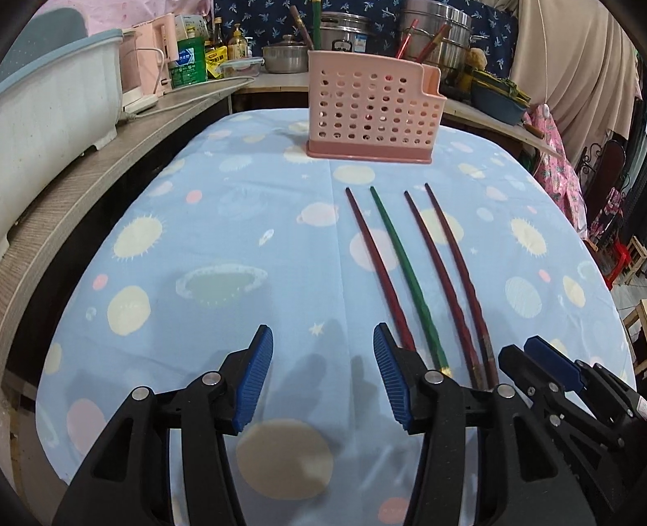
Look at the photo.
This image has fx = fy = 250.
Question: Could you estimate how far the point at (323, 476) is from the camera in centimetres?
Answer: about 10.3cm

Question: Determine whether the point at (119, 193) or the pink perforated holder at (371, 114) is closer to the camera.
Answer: the pink perforated holder at (371, 114)

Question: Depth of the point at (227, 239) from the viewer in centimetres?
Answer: about 21.4cm

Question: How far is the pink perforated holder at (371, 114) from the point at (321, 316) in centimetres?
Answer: about 25.2cm

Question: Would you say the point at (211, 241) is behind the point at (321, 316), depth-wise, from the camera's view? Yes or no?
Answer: yes

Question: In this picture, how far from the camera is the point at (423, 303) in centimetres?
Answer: about 17.5cm

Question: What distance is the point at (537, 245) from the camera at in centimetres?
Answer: about 23.2cm

